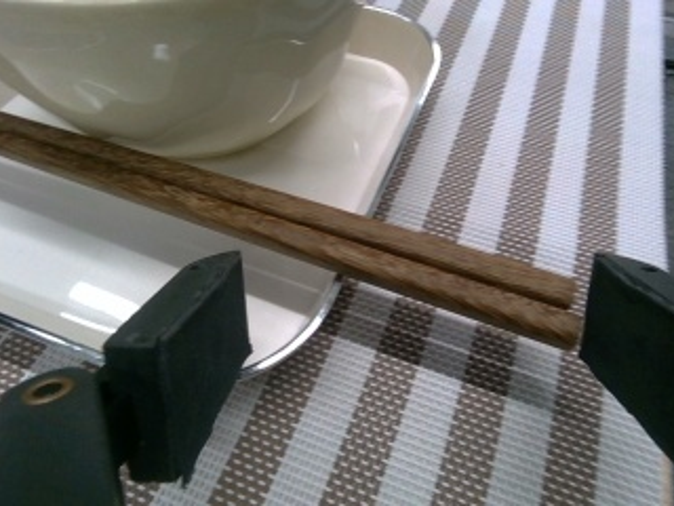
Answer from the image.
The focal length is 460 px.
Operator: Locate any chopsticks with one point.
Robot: (245, 216)
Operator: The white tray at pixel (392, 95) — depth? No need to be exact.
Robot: Roughly 17 centimetres.
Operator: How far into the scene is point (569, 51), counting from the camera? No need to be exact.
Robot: Roughly 19 centimetres.
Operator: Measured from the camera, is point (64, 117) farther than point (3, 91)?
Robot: No.
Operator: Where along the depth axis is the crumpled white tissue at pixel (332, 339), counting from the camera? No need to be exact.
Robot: Not in frame.
